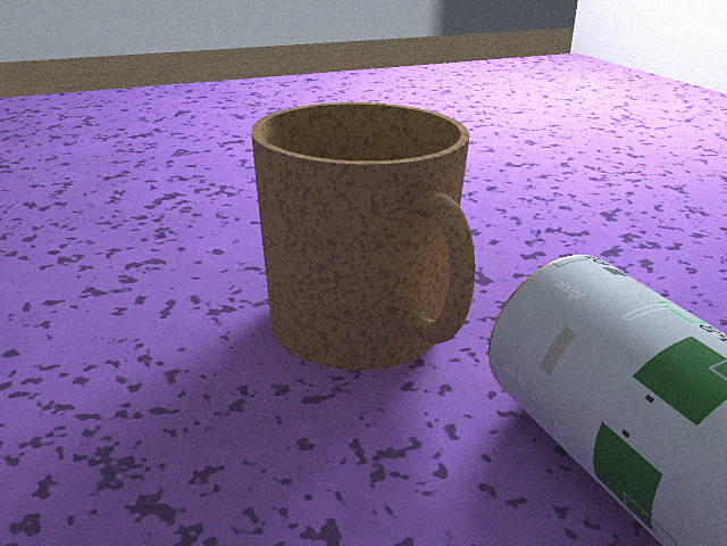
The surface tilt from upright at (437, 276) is 4°.
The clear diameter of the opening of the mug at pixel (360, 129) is 8.7 cm.
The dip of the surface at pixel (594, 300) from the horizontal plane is 20°.
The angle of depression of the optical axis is 27°.
